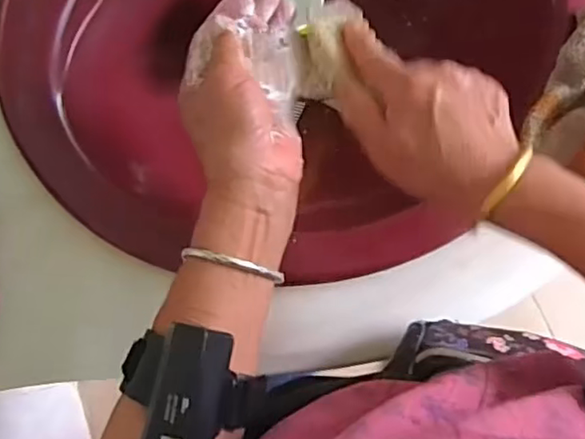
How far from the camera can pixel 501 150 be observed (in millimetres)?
359

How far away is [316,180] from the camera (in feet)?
2.044

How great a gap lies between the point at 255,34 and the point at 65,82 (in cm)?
18.6

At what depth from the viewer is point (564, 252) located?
1.100ft

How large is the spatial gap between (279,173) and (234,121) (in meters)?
0.041

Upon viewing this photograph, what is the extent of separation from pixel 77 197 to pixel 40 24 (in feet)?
0.500

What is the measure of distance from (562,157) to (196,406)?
1.121 feet

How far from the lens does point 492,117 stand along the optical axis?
0.368m

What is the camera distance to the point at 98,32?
1.676 feet

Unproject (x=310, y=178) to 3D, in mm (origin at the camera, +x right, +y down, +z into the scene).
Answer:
(17, -45, 625)

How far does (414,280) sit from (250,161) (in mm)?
194

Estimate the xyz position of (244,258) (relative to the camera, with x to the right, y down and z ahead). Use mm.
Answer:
(-28, 20, 351)

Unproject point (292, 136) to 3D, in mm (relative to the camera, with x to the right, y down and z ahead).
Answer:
(0, -53, 375)

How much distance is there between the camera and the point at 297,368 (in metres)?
0.462

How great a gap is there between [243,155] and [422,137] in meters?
0.104

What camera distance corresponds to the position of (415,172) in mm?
360

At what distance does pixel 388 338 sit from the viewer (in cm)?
47.8

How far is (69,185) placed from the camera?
47.0 cm
